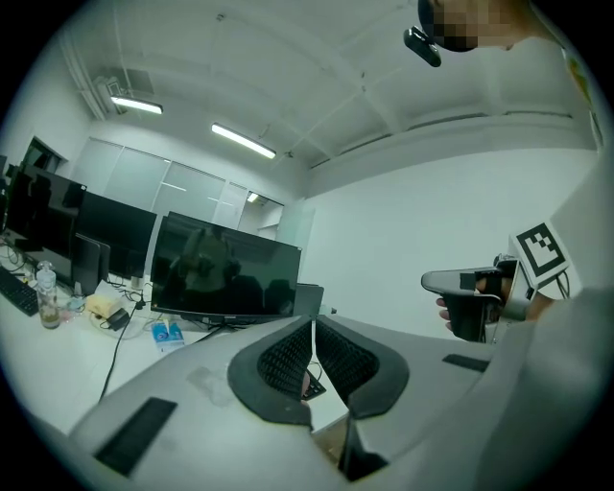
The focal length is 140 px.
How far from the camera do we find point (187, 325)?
0.462 metres

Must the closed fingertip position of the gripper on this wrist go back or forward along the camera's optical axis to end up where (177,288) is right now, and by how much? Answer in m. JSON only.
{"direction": "forward", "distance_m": 0.279}

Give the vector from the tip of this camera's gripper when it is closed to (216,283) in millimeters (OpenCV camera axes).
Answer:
(-362, 92, 370)

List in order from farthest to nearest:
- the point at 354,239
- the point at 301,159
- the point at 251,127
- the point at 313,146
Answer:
the point at 301,159
the point at 313,146
the point at 251,127
the point at 354,239

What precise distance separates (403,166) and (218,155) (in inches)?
129.63

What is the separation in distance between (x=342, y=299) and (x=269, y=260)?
1384 millimetres

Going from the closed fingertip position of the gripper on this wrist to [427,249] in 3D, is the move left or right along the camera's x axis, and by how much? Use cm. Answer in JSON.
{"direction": "right", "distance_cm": 108.7}

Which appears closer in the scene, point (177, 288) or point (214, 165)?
point (177, 288)

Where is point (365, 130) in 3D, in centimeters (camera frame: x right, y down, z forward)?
(99.1, -207.2, 213.4)

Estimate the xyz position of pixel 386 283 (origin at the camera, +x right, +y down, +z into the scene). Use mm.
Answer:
(781, 399, 1369)

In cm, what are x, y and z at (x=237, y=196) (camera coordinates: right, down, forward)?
(-149.1, -100.0, 270.0)

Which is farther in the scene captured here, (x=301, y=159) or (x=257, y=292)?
(x=301, y=159)

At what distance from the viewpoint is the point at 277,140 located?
2745 millimetres

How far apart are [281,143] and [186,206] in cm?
237.1

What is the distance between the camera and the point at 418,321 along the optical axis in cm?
100.9

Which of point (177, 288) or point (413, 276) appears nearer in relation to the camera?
point (177, 288)

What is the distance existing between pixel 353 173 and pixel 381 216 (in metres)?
1.240

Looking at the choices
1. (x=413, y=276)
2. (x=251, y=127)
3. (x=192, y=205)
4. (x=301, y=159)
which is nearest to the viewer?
(x=413, y=276)

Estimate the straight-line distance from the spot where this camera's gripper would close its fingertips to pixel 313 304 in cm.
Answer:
84.2

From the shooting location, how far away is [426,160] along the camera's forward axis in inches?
55.18

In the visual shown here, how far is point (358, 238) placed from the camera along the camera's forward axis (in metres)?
1.819

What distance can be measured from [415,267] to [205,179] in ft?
11.566

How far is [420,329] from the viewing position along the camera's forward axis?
0.971 metres

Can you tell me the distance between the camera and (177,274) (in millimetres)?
393

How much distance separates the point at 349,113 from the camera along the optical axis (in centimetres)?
185.8

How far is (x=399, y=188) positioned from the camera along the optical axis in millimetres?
1526

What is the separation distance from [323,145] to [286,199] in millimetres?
1492
